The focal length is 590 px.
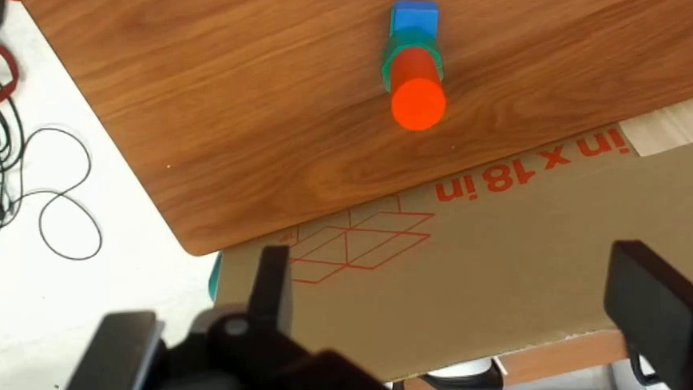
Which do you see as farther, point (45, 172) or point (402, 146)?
point (45, 172)

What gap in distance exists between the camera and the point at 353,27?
44.7 cm

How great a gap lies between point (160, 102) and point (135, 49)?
4.7cm

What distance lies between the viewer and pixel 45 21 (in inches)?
18.23

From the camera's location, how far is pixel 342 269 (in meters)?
0.50

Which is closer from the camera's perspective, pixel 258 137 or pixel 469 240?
pixel 469 240

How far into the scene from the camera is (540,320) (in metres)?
0.40

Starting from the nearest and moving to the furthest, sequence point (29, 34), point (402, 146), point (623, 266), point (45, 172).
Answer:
1. point (623, 266)
2. point (402, 146)
3. point (29, 34)
4. point (45, 172)

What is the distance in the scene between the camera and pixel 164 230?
4.870ft

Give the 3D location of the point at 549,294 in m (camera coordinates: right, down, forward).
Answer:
(0.141, 0.069, 0.406)

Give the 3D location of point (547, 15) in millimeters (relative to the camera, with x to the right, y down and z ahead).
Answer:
(148, -132, 432)

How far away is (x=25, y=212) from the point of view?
1.48m

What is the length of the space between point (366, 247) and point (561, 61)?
21.7 cm

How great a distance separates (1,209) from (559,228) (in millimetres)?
1446

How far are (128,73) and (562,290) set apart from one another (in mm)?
375

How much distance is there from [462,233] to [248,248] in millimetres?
203

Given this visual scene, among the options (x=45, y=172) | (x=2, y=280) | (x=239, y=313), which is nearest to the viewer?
(x=239, y=313)

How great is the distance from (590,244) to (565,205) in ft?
0.14

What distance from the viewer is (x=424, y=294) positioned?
448 mm

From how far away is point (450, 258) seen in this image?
1.515 ft

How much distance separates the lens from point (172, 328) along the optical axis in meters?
1.63

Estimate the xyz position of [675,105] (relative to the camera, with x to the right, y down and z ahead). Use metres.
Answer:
(0.263, -0.071, 0.466)

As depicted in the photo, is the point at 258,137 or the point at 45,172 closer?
the point at 258,137
